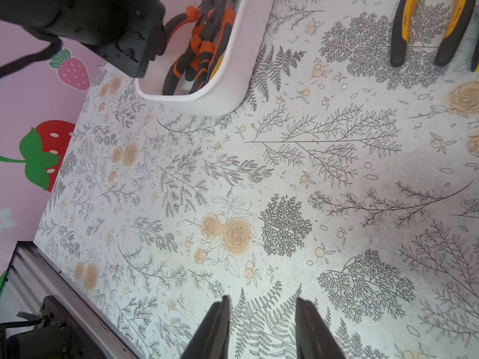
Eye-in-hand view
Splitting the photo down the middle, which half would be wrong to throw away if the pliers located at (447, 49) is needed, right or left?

right

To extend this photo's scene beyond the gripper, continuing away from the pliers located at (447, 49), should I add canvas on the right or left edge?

left

